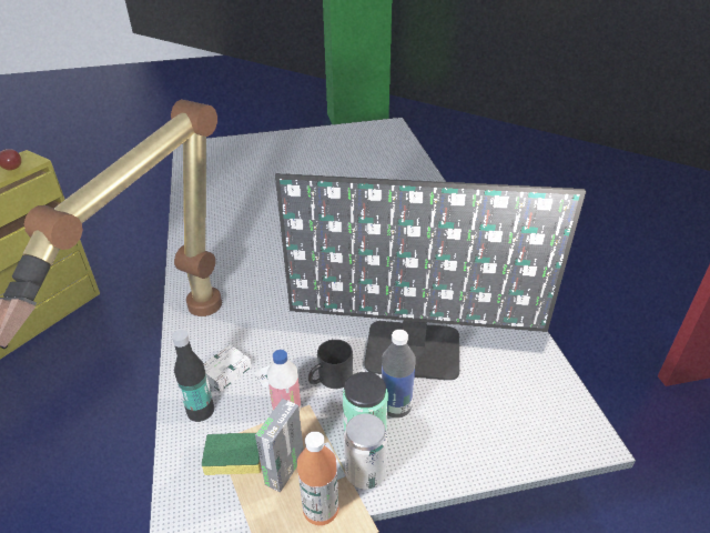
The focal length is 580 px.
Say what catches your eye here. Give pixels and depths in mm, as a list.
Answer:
- box (226,368): 1315 mm
- mug (333,372): 1273 mm
- jar (365,451): 1037 mm
- bottle (192,380): 1159 mm

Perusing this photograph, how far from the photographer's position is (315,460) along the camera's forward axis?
0.956m

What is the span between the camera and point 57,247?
41.83 inches

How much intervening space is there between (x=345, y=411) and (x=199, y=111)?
0.701 metres

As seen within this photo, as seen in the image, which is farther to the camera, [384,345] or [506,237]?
[384,345]

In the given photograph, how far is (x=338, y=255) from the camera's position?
1.242 m

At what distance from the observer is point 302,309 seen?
4.441 feet

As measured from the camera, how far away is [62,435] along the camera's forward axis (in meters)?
1.991

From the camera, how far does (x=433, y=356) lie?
1367 mm

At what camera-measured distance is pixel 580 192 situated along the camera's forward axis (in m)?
1.080

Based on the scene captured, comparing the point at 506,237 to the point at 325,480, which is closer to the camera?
the point at 325,480

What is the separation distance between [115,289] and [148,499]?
43.33 inches

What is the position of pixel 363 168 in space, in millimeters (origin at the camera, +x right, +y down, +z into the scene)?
(30, -355, 2103)

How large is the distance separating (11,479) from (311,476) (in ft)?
4.644

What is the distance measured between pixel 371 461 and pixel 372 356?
34.7cm

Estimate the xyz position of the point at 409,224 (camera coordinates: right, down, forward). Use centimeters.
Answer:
(11.0, -8.4, 117.0)

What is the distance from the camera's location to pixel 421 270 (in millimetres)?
1238

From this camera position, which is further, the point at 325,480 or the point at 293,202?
the point at 293,202
